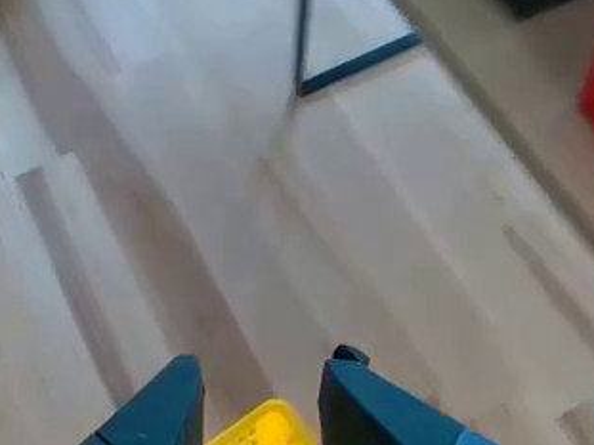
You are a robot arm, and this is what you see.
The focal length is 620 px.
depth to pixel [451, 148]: 45.0 centimeters
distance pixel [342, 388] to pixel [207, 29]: 43.0 centimeters
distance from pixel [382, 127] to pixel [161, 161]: 15.6 centimeters
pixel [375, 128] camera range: 45.1 centimeters
